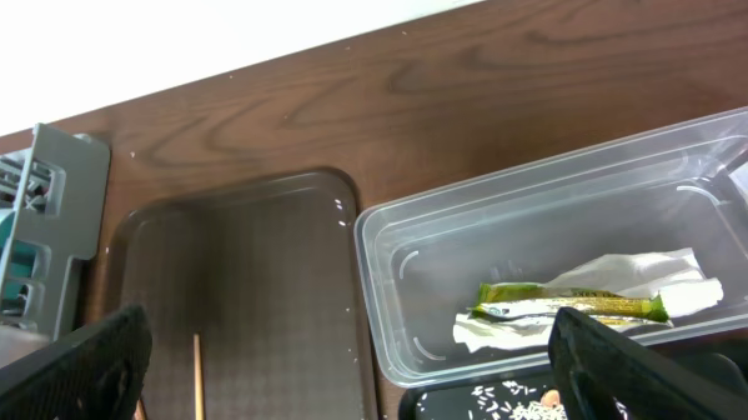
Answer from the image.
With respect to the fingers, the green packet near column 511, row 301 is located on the right.
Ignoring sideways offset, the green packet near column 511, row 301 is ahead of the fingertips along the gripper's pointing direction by 18.6 centimeters.
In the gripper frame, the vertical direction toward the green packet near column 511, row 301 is down.
